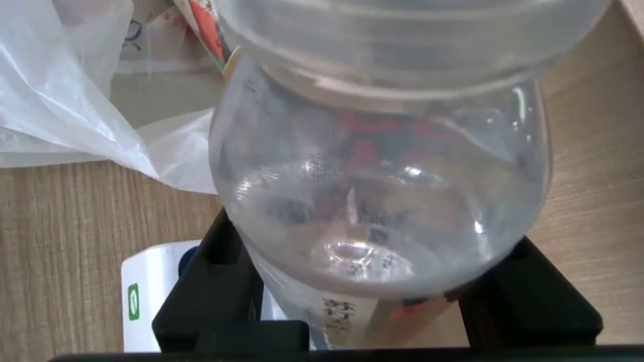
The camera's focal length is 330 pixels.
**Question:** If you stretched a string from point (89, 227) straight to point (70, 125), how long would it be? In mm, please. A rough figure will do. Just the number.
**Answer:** 80

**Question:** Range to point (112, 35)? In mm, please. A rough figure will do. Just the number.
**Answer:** 203

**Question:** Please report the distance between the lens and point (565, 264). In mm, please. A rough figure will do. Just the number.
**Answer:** 357

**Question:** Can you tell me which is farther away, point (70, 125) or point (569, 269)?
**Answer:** point (569, 269)

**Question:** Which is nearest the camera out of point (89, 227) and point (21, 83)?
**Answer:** point (21, 83)

